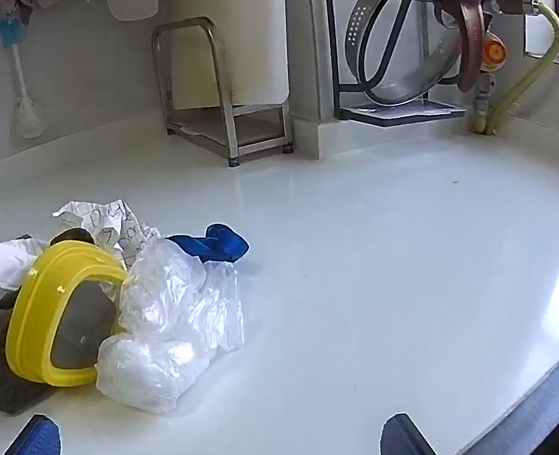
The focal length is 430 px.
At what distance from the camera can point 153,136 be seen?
0.622 metres

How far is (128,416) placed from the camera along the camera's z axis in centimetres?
17.4

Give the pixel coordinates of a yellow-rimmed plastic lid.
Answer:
(62,314)

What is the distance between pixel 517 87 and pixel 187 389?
0.569 m

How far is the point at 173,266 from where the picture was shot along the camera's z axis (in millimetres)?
197

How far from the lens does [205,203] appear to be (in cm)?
38.1

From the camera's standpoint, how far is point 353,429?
0.547 feet

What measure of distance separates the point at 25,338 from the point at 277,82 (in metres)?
0.300

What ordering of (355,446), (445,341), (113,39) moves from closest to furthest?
(355,446) < (445,341) < (113,39)

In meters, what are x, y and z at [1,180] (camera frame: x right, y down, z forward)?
(-0.387, -0.085, 0.511)

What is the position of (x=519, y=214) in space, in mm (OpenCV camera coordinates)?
(222, -22, 350)

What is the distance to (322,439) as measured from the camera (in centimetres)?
16.3

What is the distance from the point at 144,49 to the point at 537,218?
54.4 centimetres

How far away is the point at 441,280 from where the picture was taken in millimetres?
263

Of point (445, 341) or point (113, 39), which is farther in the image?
point (113, 39)

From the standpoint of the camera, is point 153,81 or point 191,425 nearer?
point 191,425

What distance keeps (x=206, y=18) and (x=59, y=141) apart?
29.3 centimetres

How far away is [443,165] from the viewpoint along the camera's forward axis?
1.493 ft
